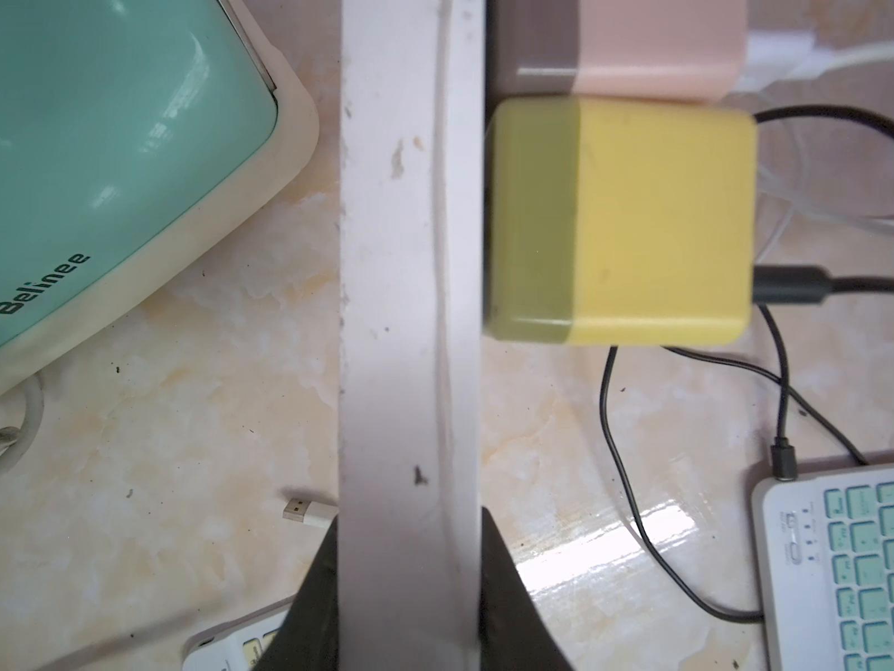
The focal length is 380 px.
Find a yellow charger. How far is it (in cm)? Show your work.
Position in the image: (621, 231)
Endpoints: (488, 217), (753, 226)
Apparent size = √((753 − 488)² + (226 − 217)²) = 265 px
Real size ≈ 4.4 cm
Depth = focal length × real size ÷ apparent size = 380 × 4.4 ÷ 265 = 6.3 cm
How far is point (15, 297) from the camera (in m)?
0.157
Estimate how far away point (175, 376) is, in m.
0.216
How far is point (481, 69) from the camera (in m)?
0.060
